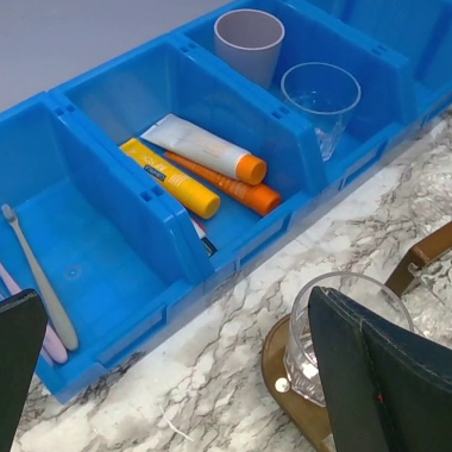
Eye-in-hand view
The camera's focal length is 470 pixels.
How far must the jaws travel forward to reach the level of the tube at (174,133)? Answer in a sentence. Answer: To be level with the tube at (174,133), the gripper must still advance 360mm.
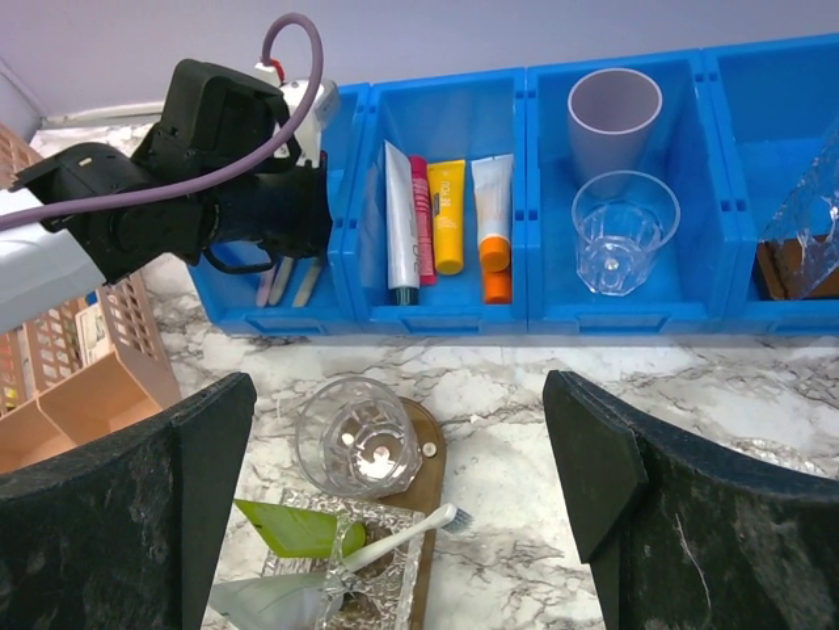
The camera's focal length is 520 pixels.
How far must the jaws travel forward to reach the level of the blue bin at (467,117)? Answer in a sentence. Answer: To be level with the blue bin at (467,117), the gripper must still advance 415mm.
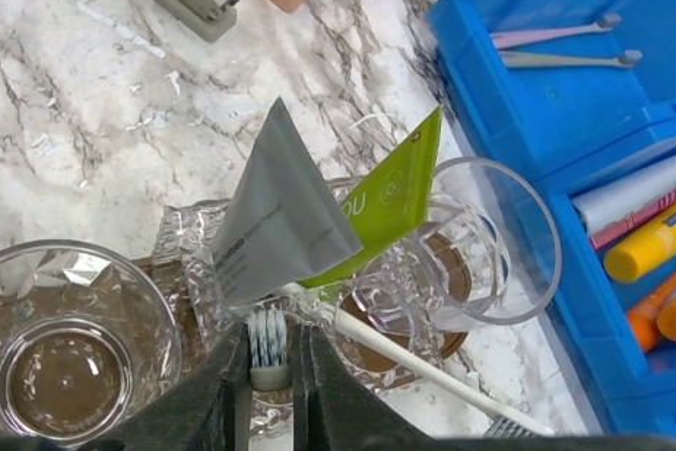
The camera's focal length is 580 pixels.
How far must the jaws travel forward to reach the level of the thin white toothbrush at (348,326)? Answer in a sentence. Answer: To be level with the thin white toothbrush at (348,326), the gripper must still advance 57mm.
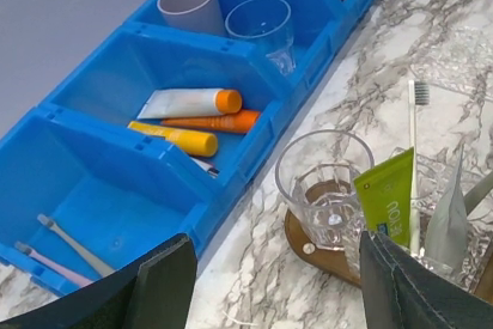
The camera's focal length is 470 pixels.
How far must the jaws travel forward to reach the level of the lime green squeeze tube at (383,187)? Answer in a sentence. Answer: To be level with the lime green squeeze tube at (383,187), the gripper must still advance 122mm.
